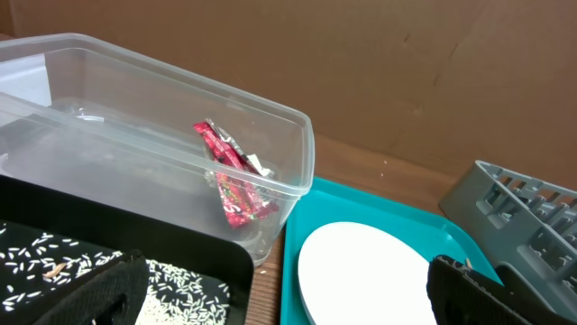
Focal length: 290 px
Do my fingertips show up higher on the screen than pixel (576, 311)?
Yes
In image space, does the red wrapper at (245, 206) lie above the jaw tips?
Yes
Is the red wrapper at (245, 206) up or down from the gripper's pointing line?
Down
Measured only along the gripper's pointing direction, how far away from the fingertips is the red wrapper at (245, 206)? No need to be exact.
140 mm
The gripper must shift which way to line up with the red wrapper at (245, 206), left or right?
Left
